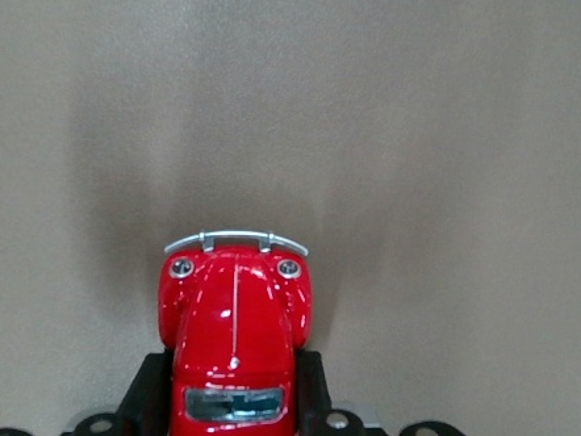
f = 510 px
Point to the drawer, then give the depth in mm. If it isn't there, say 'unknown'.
unknown
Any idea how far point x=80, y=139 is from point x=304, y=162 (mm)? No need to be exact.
69
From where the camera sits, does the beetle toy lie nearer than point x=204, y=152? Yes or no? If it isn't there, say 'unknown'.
Yes
